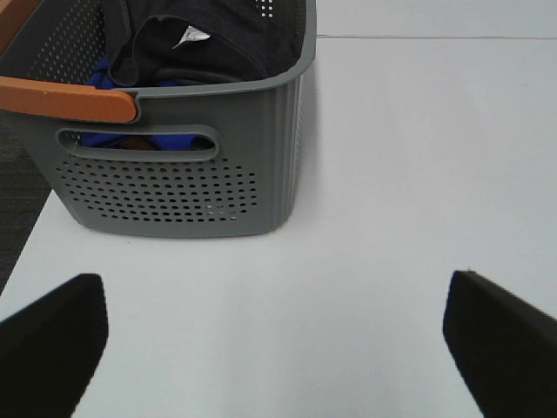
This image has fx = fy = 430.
(1) which of the orange bar near (65, 98) and pixel (330, 186) does the camera see from farther away
Reply in plain English.
Solution: From the camera's viewpoint, the farther of the orange bar near (65, 98) and pixel (330, 186) is pixel (330, 186).
(2) what is distance of the grey perforated basket near (182, 173) to the camera
Reply in plain English.
Solution: The depth of the grey perforated basket near (182, 173) is 35.3 centimeters.
(3) What's the distance from my viewpoint to the blue cloth near (105, 74)? Reply in plain English.
Solution: The distance from the camera to the blue cloth near (105, 74) is 50.8 centimeters.
(4) The towel near (208, 44) — depth? Reply in plain English.
Solution: As far as I can tell, the towel near (208, 44) is 45.8 centimeters from the camera.
(5) Do you think pixel (193, 168) or pixel (293, 239) is closer to the camera? Reply in plain English.
Solution: Between pixel (293, 239) and pixel (193, 168), the nearer to the camera turns out to be pixel (193, 168).
(6) Is the gap between the camera and pixel (99, 130) smaller than 20 centimeters? Write 1 for yes and 0 for no.
Solution: 0
(7) For pixel (556, 218) and pixel (466, 399), whose distance to the camera is larger? Reply in plain English.
Solution: Of pixel (556, 218) and pixel (466, 399), the more remote from the camera is pixel (556, 218).
(8) Determine the distance from the orange bar near (65, 98) to the grey perforated basket near (182, 173). Reply in plain English.
Solution: The actual distance between the orange bar near (65, 98) and the grey perforated basket near (182, 173) is close to 10.1 centimeters.
